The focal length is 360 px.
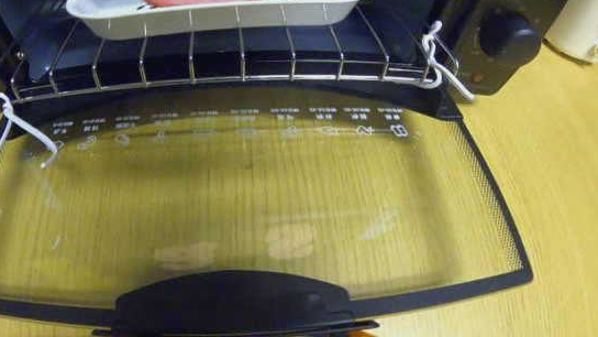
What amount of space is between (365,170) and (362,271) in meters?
0.066

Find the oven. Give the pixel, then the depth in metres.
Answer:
(498, 1), 0.152 metres

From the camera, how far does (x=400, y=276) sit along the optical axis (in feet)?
0.574

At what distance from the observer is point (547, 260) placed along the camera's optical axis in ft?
0.641

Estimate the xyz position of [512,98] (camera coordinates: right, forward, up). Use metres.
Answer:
(0.188, 0.269, 0.071)

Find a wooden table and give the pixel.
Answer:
(586,223)

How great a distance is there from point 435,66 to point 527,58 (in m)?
0.067

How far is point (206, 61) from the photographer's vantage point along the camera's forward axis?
175 millimetres

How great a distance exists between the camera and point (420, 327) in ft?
0.541

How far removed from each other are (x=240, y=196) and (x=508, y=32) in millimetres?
183

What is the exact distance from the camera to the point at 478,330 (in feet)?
0.549

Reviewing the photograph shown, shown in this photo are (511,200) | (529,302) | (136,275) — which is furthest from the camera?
(511,200)

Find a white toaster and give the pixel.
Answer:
(591,11)

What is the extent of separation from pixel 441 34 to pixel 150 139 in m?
0.181

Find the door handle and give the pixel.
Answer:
(234, 303)

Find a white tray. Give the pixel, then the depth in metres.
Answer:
[218,8], 0.148 metres

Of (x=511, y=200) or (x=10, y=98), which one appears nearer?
(x=10, y=98)

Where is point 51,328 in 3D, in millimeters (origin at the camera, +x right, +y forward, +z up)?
(-120, 130, -91)

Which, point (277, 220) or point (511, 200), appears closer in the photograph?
point (277, 220)

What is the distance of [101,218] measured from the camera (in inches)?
6.47

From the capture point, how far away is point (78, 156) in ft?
0.592

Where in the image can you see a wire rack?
(212, 63)

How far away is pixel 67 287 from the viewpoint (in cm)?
14.1
